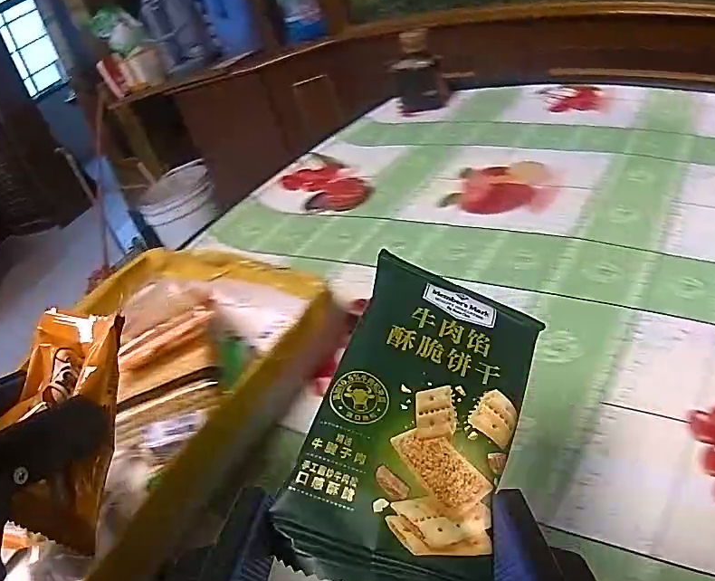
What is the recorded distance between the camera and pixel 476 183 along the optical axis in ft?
1.419

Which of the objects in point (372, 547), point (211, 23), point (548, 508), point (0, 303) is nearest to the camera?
point (372, 547)

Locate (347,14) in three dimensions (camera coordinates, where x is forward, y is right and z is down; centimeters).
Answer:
(138.4, -3.1, -75.4)

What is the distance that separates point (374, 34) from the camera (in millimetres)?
1328

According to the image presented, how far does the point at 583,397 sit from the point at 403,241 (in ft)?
0.625

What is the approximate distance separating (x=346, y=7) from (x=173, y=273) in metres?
1.237

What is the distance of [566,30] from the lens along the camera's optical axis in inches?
41.92

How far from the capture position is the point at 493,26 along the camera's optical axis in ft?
3.798

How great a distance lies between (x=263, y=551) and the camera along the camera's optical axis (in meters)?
0.100

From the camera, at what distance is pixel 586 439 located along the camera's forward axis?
21.8 cm

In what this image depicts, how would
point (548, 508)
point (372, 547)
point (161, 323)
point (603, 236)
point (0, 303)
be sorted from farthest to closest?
1. point (0, 303)
2. point (603, 236)
3. point (161, 323)
4. point (548, 508)
5. point (372, 547)

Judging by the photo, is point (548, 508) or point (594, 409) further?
point (594, 409)

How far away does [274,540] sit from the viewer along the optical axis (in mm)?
104

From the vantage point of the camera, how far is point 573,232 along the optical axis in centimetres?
34.1

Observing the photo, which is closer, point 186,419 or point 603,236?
point 186,419

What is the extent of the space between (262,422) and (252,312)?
0.356 ft

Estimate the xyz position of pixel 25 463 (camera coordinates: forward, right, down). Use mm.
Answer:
(130, -93, 45)

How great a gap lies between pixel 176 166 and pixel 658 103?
195.5cm

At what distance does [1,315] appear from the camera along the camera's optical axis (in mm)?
2628

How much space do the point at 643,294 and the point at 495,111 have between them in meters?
0.331

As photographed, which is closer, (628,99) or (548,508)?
(548,508)

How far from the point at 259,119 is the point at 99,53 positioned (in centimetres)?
83.0

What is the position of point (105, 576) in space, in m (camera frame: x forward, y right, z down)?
(0.197, -0.110, 0.118)
